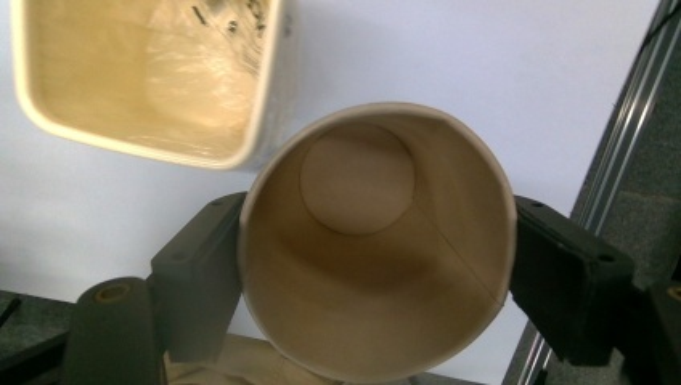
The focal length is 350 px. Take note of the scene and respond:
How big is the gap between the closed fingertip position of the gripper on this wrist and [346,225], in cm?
4.8

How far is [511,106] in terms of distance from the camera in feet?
1.211

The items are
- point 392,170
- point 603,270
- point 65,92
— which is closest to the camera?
point 603,270

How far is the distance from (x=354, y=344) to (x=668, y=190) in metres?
1.465

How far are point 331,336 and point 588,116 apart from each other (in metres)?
0.409

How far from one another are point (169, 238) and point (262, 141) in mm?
230

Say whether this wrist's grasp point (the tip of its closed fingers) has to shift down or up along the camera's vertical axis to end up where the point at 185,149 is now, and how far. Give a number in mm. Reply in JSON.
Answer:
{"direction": "up", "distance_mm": 37}

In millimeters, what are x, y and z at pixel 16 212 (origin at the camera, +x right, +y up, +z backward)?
(-365, -23, -392)

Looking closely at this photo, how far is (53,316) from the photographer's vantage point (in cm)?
118.8

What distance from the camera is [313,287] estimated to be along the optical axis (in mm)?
100

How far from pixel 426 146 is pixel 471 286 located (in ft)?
0.141

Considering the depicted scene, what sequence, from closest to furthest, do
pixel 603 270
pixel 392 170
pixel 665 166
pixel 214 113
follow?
pixel 603 270
pixel 392 170
pixel 214 113
pixel 665 166

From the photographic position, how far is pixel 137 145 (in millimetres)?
235

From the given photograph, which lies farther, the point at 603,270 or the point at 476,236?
the point at 476,236

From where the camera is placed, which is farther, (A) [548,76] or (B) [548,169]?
(B) [548,169]

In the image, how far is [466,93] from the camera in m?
0.366

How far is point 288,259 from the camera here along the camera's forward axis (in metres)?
0.101

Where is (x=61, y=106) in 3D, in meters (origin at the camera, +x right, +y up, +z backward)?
(-0.197, 0.061, -0.246)

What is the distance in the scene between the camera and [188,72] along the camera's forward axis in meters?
0.346

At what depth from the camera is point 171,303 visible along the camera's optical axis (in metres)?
0.063

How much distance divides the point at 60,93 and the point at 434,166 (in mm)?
274

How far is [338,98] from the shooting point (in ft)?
1.202

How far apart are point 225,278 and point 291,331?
0.80 inches

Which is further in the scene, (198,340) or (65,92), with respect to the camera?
(65,92)

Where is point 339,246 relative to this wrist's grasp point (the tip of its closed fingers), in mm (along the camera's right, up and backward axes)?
(-9, -16, -30)

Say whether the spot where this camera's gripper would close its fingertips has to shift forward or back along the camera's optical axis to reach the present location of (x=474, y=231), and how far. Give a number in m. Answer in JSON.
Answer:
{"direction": "back", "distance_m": 0.021}

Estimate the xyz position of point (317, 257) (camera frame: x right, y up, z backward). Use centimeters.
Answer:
(-0.8, -2.3, -12.0)
